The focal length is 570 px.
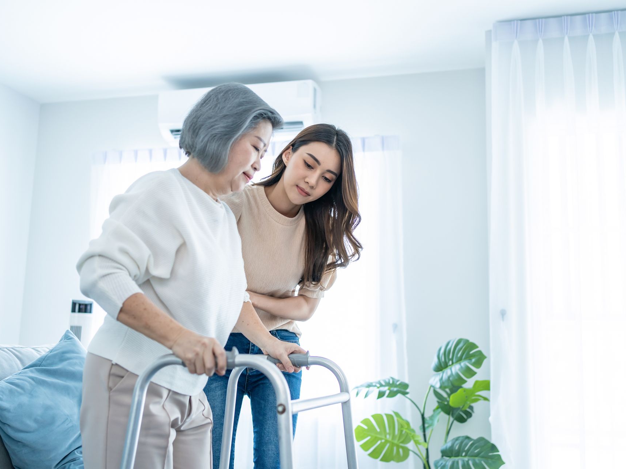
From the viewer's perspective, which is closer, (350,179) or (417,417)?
(350,179)

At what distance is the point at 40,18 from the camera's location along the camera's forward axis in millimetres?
3091

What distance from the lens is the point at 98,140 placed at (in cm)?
410

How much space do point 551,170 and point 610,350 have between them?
0.95 meters

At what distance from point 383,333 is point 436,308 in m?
0.37

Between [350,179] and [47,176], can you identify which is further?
[47,176]

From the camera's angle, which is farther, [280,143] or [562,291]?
[280,143]

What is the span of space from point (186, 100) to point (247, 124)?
2.66 meters

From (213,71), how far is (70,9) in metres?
0.91

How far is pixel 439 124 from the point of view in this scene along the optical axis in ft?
11.6

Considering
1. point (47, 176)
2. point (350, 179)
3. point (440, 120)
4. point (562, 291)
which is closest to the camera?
point (350, 179)

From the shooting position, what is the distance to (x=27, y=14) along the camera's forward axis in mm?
3050

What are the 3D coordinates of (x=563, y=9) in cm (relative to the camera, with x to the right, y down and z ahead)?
(130, -117, 297)

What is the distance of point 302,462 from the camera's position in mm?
3261

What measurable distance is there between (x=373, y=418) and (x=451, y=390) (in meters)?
0.42

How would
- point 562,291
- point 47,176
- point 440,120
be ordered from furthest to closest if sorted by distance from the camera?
point 47,176
point 440,120
point 562,291

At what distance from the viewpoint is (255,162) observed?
1.22 m

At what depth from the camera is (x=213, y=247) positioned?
3.66 ft

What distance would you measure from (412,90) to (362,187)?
709 millimetres

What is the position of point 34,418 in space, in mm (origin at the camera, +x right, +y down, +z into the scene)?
(-880, 584, 1796)

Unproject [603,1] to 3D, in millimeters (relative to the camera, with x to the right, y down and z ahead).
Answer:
(1461, -1174, 2877)

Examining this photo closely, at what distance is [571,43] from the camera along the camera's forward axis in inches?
120

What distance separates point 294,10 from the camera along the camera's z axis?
293 cm
